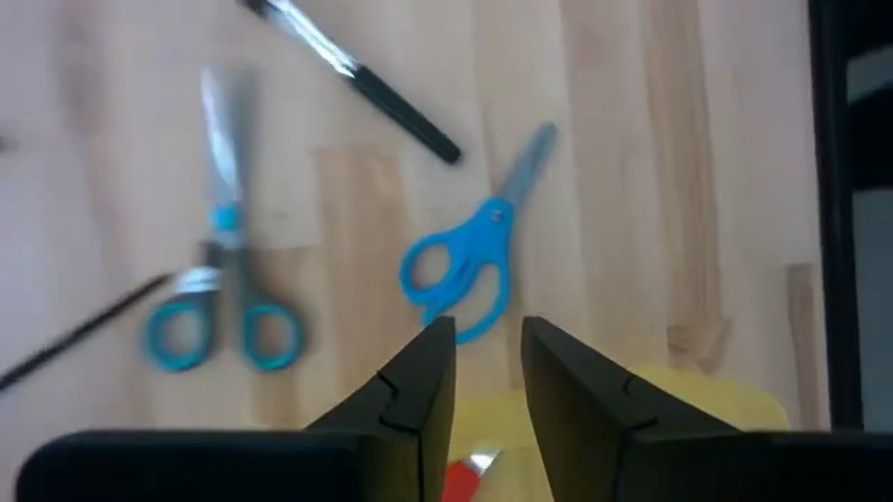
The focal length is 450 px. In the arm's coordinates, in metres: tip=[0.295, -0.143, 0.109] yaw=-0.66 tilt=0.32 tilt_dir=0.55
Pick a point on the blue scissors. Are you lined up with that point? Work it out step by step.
Blue scissors: at (463, 254)
Going straight down, the gripper lands at: (443, 281)
Error right in the picture ≈ 0.010 m
Error up in the picture ≈ 0.013 m
Picture right, in the arm's axes = (cos(yaw), sin(yaw)) = (cos(-0.66), sin(-0.66)) = (0.790, -0.613)
Picture up, in the arm's axes = (-sin(yaw), cos(yaw)) = (0.613, 0.790)
Move = error right × picture right + error up × picture up = 0.010 × (0.790, -0.613) + 0.013 × (0.613, 0.790) = (0.016, 0.004) m
New position = tip + move = (0.295, -0.143) + (0.016, 0.004) = (0.311, -0.139) m
Distance to move = √(0.016² + 0.004²) = 0.016 m
Lined up (within 0.02 m)? 0.016 < 0.02, so yes
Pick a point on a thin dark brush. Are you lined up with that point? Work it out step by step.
Thin dark brush: at (366, 81)
Going straight down, the gripper lands at: (443, 281)
Error right in the picture ≈ -0.038 m
Error up in the picture ≈ 0.097 m
Picture right, in the arm's axes = (cos(yaw), sin(yaw)) = (cos(-0.66), sin(-0.66)) = (0.790, -0.613)
Picture up, in the arm's axes = (-sin(yaw), cos(yaw)) = (0.613, 0.790)
Move = error right × picture right + error up × picture up = -0.038 × (0.790, -0.613) + 0.097 × (0.613, 0.790) = (0.029, 0.100) m
New position = tip + move = (0.295, -0.143) + (0.029, 0.100) = (0.324, -0.043) m
Distance to move = √(0.029² + 0.100²) = 0.104 m
Lined up (within 0.02 m)? 0.104 ≥ 0.02, so no
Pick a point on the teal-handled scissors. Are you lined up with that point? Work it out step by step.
Teal-handled scissors: at (247, 301)
Going straight down, the gripper lands at: (443, 281)
Error right in the picture ≈ -0.097 m
Error up in the picture ≈ -0.009 m
Picture right, in the arm's axes = (cos(yaw), sin(yaw)) = (cos(-0.66), sin(-0.66)) = (0.790, -0.613)
Picture up, in the arm's axes = (-sin(yaw), cos(yaw)) = (0.613, 0.790)
Move = error right × picture right + error up × picture up = -0.097 × (0.790, -0.613) + (-0.009) × (0.613, 0.790) = (-0.082, 0.052) m
New position = tip + move = (0.295, -0.143) + (-0.082, 0.052) = (0.213, -0.091) m
Distance to move = √((-0.082)² + 0.052²) = 0.097 m
Lined up (within 0.02 m)? 0.097 ≥ 0.02, so no
